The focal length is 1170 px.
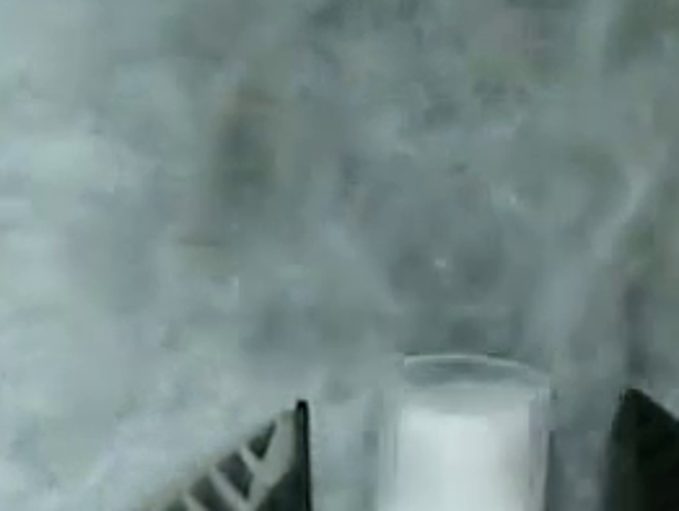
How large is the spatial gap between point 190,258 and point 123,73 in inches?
0.78

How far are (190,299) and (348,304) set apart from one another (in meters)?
0.017

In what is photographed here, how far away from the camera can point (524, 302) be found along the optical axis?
123mm

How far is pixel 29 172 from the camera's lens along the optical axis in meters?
0.125

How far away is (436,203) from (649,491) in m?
0.036

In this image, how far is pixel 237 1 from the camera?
119mm

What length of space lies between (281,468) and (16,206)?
0.039 m

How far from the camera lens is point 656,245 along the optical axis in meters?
0.119

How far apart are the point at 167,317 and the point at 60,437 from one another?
1.9cm

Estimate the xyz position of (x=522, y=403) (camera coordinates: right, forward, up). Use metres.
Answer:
(0.018, 0.114, -0.015)

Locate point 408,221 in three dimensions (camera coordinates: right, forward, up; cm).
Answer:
(0.7, 12.2, 0.3)

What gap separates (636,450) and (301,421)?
3.6 centimetres

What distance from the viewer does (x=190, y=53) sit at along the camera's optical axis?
0.120 metres

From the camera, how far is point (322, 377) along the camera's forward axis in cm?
12.7

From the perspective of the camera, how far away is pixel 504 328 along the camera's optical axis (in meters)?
0.124

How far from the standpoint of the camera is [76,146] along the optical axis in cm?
12.4

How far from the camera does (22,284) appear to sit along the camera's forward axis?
0.421 ft

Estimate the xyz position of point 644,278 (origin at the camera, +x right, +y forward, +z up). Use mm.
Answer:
(32, 120, -2)
